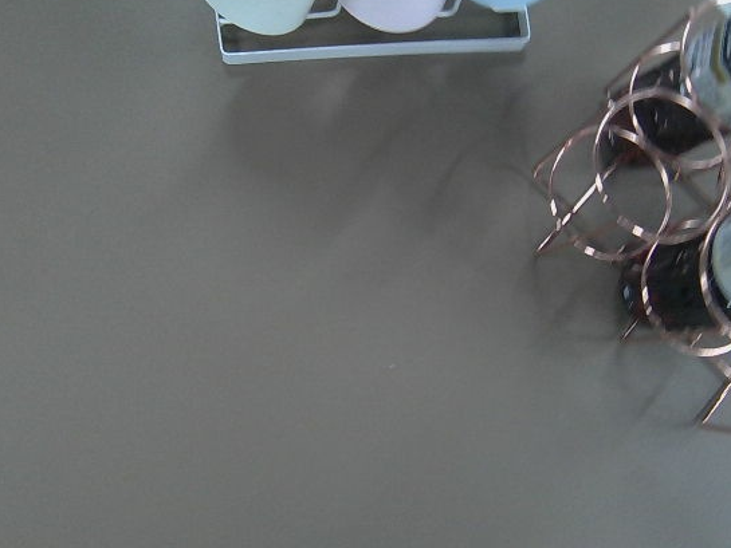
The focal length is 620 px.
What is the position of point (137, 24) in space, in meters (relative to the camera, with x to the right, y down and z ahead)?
(-0.154, -0.169, 0.429)

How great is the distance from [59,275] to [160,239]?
2.60 inches

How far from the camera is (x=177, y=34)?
16.89 inches

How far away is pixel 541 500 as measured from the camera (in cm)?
39.7

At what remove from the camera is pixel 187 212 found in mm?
412

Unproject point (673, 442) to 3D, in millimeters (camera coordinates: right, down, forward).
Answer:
(205, 112, 407)

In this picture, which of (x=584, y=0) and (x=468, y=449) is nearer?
(x=468, y=449)

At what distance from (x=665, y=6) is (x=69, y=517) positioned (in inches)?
20.97

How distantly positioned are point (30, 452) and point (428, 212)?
0.292m

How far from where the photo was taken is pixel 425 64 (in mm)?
436

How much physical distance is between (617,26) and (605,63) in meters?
0.031

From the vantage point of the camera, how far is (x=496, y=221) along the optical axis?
1.386 feet

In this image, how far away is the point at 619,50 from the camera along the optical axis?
44.6 cm

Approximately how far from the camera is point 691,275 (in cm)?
35.7

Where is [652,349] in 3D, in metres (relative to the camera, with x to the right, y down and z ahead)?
(0.194, 0.051, 0.415)

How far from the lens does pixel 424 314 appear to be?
1.347ft

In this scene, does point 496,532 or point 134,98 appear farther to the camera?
point 134,98

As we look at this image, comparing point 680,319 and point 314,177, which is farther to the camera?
point 314,177

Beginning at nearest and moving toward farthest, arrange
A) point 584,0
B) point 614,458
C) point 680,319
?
point 680,319 → point 614,458 → point 584,0

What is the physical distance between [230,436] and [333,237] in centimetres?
14.3

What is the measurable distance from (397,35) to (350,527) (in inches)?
12.98

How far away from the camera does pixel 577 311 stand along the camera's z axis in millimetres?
416

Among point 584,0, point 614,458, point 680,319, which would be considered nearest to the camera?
point 680,319
